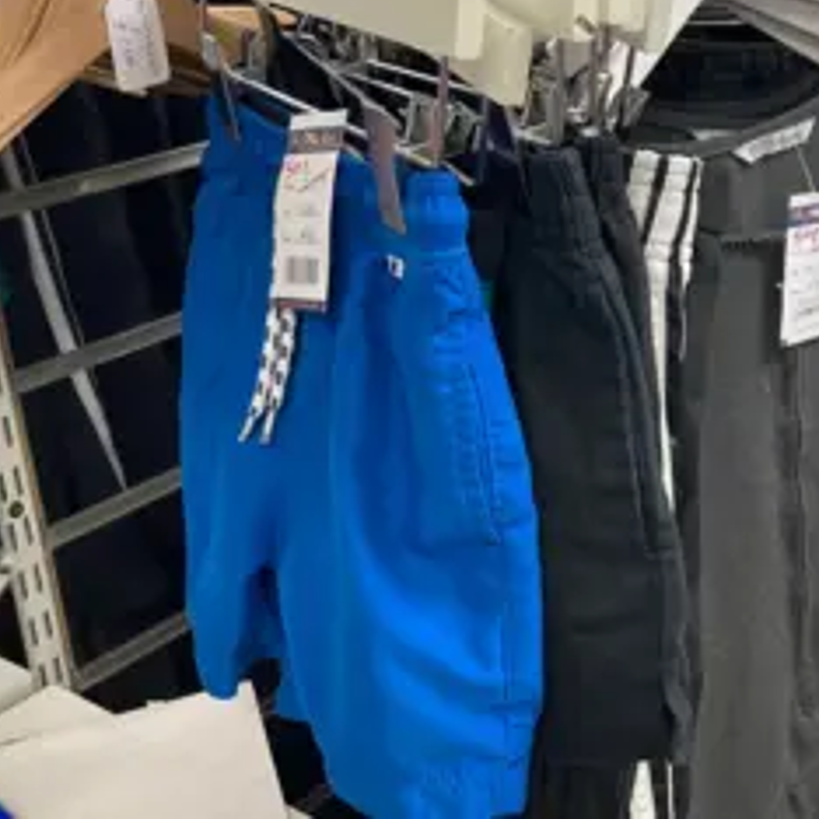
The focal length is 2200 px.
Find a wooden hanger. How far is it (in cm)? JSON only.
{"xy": [5, 103], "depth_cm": 136.9}
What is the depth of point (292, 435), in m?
1.314
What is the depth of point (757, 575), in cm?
141.4
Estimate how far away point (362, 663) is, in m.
1.234
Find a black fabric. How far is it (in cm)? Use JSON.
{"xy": [586, 477], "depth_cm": 121.0}
